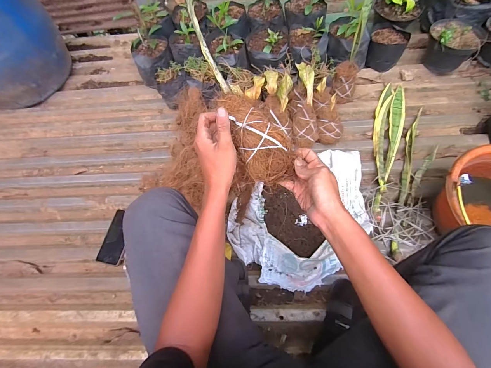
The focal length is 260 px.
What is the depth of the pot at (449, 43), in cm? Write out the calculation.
Edges: (426, 46), (481, 46)
Real size ≈ 20.2 cm
Size in pixels = 481 − 426 = 55 px
Distance from the camera = focal length × real size ÷ size in pixels = 260 × 20.2 ÷ 55 = 95.5 cm
